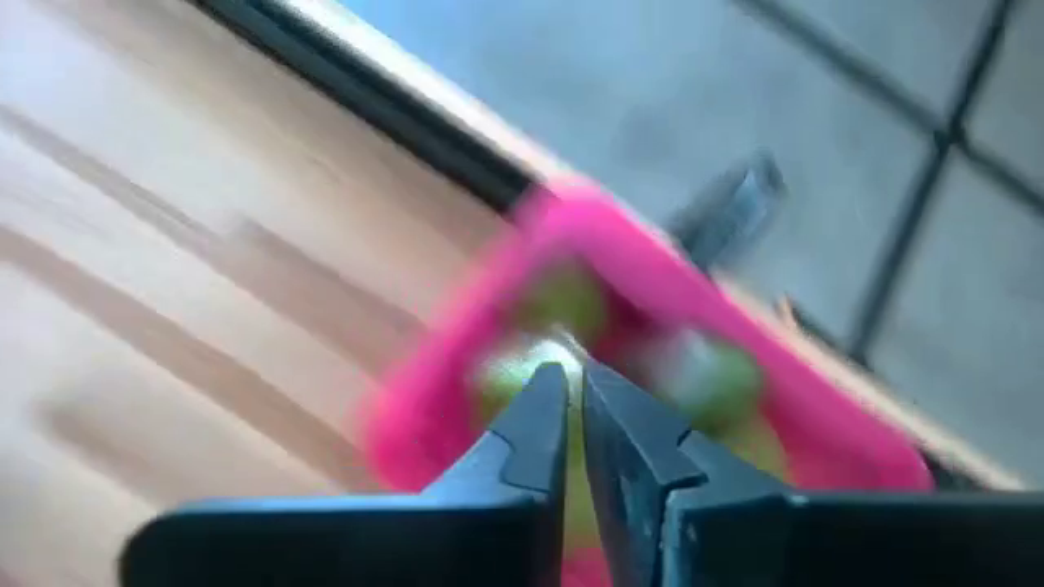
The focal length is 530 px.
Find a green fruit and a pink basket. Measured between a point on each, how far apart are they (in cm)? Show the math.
Green fruit: at (563, 302), depth ≈ 20.7 cm
Pink basket: at (850, 454), depth ≈ 21.7 cm
Difference across the image ≈ 13.5 cm
Depth difference = 21.7 - 20.7 = 1.0 cm
Distance = √(difference across the image² + depth difference²) = √(13.5² + 1.0²) = 13.5 cm
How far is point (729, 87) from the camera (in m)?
1.257
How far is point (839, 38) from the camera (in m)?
1.354
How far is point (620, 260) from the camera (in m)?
0.211
